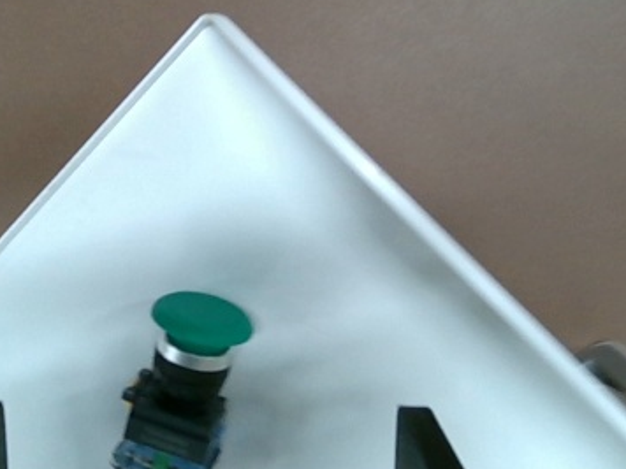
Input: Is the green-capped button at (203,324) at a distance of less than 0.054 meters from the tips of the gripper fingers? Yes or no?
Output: no
